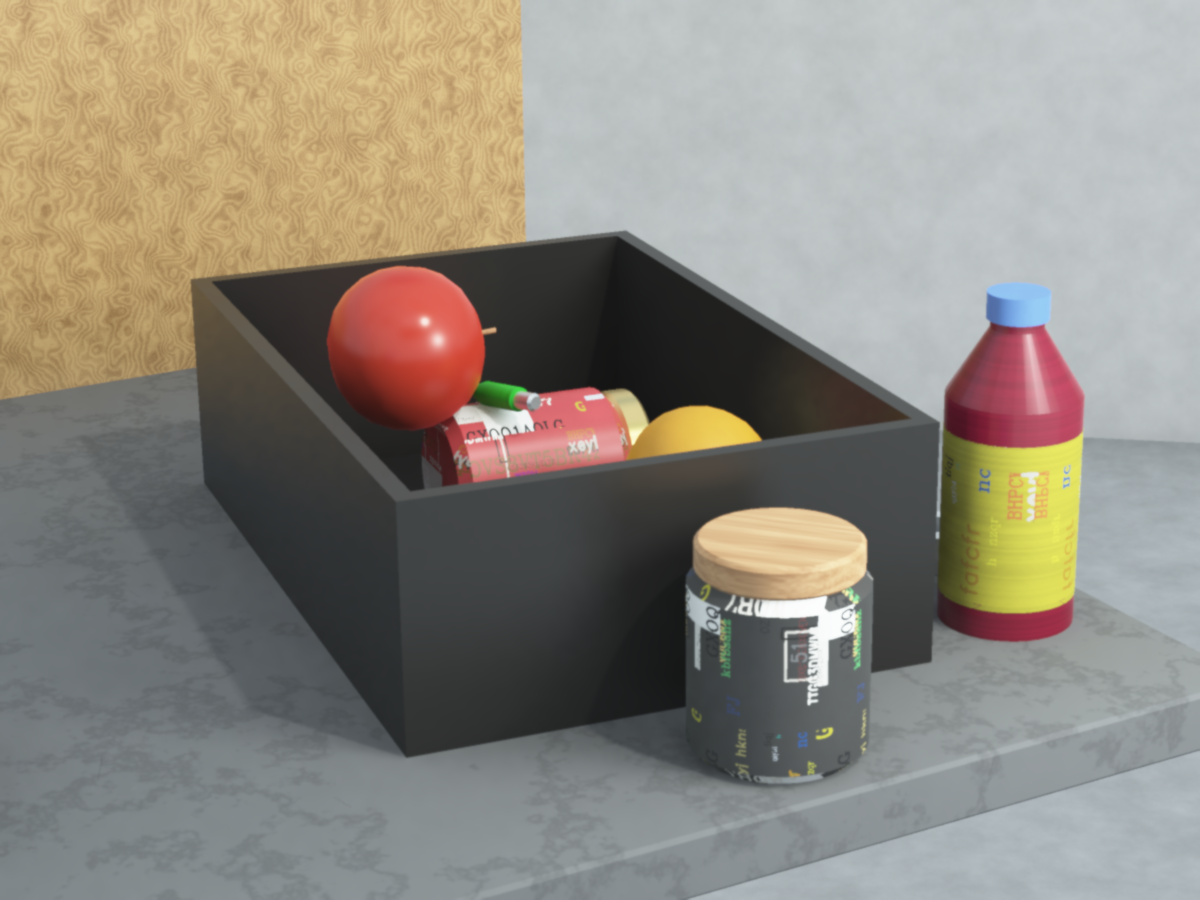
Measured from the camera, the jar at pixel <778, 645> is 107 cm away.
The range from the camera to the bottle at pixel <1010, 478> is 121 cm.
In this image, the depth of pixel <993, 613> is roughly 123 cm.
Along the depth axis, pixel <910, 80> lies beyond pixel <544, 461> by 233 cm.
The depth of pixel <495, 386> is 132 cm.
